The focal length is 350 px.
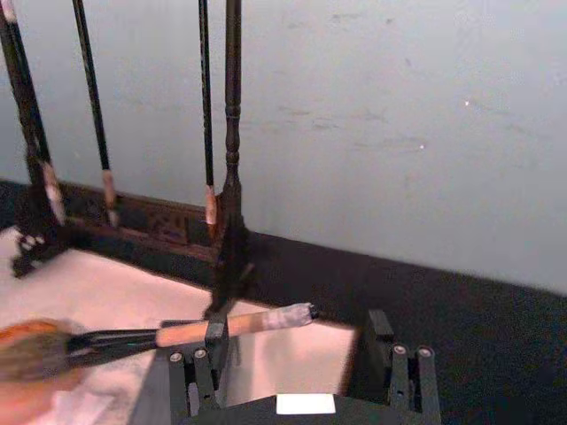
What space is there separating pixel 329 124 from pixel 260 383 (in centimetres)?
30.0

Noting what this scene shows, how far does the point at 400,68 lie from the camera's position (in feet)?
1.254

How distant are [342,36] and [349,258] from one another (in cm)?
27.0

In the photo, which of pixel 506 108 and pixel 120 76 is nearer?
pixel 506 108

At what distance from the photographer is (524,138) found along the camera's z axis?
36.9 centimetres

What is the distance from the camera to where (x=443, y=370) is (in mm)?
310

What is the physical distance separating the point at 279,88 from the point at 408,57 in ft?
0.503

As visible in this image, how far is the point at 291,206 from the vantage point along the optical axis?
498 millimetres

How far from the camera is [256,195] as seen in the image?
510 millimetres

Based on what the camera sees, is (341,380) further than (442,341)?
No

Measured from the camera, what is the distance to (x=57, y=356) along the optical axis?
0.857 feet

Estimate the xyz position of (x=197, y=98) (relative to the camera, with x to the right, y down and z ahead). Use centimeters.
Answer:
(-11.7, -15.8, 48.1)

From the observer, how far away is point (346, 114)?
421 mm

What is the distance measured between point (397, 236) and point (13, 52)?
469mm

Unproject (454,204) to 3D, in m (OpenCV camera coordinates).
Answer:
(0.209, -0.009, 0.420)

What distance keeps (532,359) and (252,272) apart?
0.289m

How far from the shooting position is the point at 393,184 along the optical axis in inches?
17.12

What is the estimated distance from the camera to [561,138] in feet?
1.174

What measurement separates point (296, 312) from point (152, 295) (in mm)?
217

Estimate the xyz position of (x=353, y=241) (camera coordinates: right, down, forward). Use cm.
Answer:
(9.9, 3.9, 48.4)

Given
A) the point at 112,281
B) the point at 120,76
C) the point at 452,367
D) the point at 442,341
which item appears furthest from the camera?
the point at 120,76

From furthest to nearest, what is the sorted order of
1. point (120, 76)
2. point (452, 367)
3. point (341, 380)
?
point (120, 76) → point (452, 367) → point (341, 380)

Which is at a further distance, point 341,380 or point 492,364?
point 492,364
